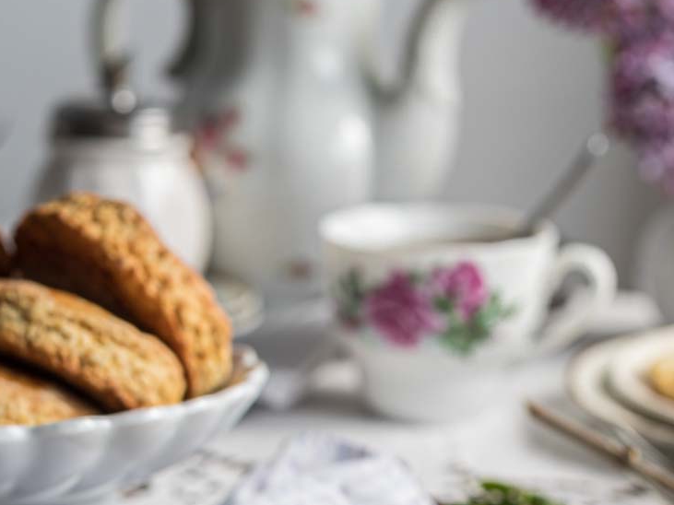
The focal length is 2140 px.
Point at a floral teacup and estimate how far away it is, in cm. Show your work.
Pixel: (452, 299)
Edge pixels: (336, 304), (614, 291)
Size in the image = √((614 − 336)² + (304 − 291)²) = 278 px
True size ≈ 11.9 cm
Distance from the camera = focal length × true size ÷ size in the image = 2140 × 11.9 ÷ 278 = 91.6 cm
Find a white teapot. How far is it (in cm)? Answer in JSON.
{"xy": [301, 80], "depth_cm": 102.6}
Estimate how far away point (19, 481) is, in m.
0.666
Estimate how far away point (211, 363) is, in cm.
71.9
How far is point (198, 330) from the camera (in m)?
0.716
